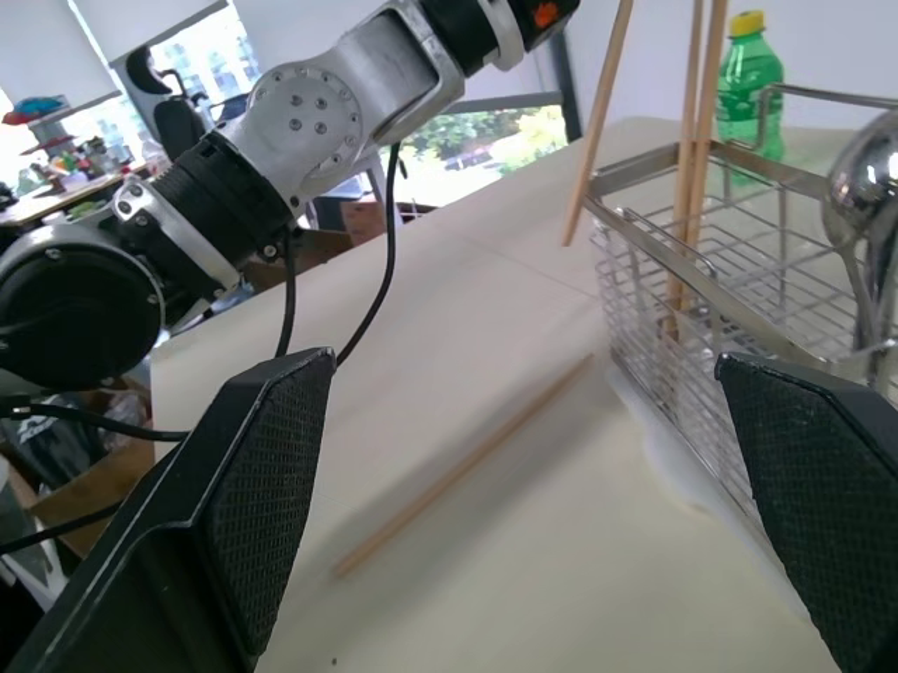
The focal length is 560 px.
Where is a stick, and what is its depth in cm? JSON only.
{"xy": [451, 480], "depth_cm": 35.0}
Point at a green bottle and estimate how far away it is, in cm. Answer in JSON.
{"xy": [752, 66], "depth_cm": 50.8}
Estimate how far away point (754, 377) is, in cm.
9.0
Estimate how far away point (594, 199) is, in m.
0.301
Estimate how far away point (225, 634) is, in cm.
6.3
